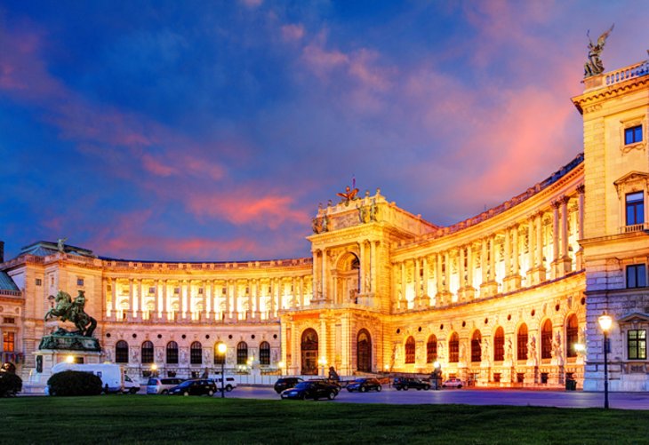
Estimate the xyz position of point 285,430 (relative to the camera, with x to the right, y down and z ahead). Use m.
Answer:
(-1.29, 6.94, 24.66)

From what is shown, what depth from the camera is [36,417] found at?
30.5 m

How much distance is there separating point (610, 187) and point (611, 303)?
8.51m

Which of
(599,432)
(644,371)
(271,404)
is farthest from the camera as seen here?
(644,371)

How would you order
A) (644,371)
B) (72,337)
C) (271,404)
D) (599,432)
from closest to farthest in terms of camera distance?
1. (599,432)
2. (271,404)
3. (644,371)
4. (72,337)

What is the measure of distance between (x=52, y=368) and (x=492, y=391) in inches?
1434

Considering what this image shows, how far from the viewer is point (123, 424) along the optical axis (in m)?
27.0

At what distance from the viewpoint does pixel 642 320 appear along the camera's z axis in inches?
1927

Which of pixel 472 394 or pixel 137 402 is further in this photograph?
pixel 472 394

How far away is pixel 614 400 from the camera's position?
1580 inches

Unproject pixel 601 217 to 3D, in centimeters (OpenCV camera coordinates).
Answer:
(1992, -38, 5312)

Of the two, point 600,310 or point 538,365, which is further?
point 538,365

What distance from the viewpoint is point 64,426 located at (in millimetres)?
26016

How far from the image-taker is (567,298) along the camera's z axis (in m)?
66.1

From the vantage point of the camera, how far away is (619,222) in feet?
171

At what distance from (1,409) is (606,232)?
4044 centimetres

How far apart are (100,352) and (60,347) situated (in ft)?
16.2

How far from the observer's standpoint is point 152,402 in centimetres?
4244

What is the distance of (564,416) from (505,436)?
24.1 feet

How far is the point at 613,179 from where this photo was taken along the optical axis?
175ft

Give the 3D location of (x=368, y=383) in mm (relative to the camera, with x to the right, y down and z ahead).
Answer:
(4021, 14703, 67500)

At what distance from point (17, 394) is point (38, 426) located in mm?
36906
